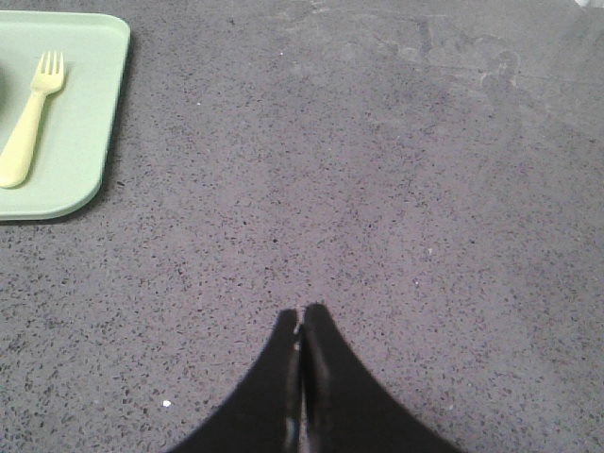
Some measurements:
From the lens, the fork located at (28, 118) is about 14.9 inches away.
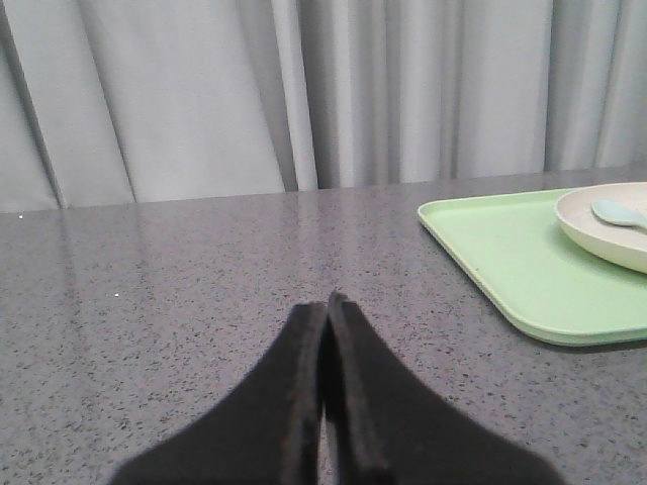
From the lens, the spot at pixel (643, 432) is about 8.7 inches away.
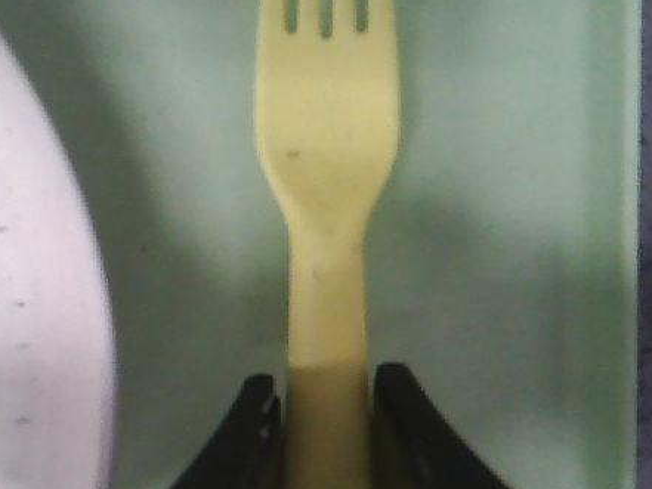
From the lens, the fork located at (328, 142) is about 4.7 inches away.
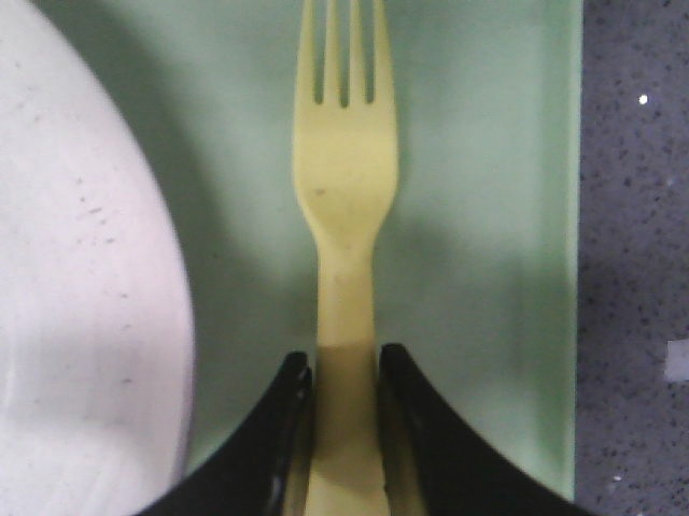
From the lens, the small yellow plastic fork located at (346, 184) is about 4.8 inches away.
